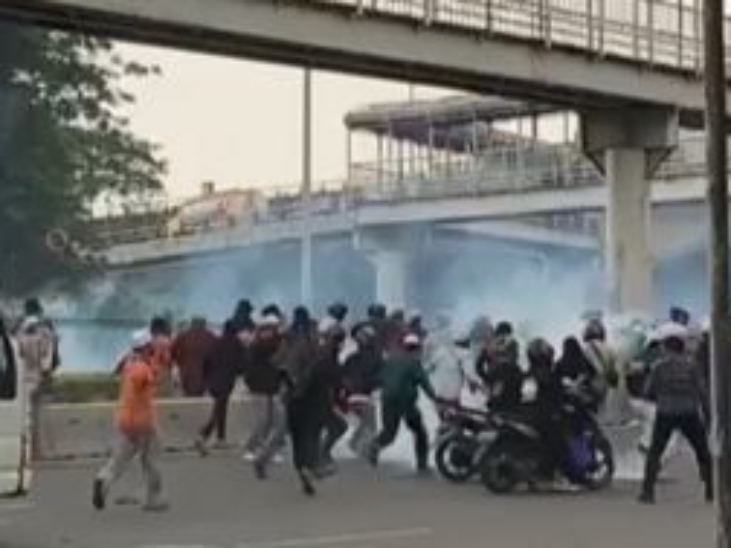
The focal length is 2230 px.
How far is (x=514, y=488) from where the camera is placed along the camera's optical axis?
73.9 ft

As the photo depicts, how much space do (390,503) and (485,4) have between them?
53.5 feet

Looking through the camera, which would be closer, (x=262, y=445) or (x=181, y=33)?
(x=262, y=445)

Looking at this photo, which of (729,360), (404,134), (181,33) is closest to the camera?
(729,360)

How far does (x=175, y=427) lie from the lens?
94.7ft

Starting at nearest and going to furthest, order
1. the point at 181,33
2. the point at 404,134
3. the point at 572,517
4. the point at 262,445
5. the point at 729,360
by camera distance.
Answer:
1. the point at 729,360
2. the point at 572,517
3. the point at 262,445
4. the point at 181,33
5. the point at 404,134

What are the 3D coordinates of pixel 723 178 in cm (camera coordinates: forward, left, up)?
(710, -115, 31)

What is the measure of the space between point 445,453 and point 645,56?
1742 centimetres

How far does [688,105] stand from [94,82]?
17802 mm

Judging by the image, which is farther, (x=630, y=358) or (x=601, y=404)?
(x=630, y=358)

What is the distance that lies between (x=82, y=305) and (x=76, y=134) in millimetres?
10955

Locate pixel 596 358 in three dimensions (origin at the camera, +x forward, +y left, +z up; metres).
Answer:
(27.62, -2.85, -1.05)

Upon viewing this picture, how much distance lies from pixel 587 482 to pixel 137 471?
5.12 m

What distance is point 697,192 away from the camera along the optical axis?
68679 millimetres

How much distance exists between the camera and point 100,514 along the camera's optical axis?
20.1 metres

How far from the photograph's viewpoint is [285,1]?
31.9 m

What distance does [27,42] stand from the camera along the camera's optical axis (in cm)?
5129

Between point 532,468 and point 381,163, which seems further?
point 381,163

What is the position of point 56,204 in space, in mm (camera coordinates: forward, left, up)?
(53483, 7241, 1651)

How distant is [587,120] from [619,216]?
6.53 feet

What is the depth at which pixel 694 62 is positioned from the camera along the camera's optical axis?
134ft

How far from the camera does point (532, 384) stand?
23068 mm

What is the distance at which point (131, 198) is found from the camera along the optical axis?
60725 mm
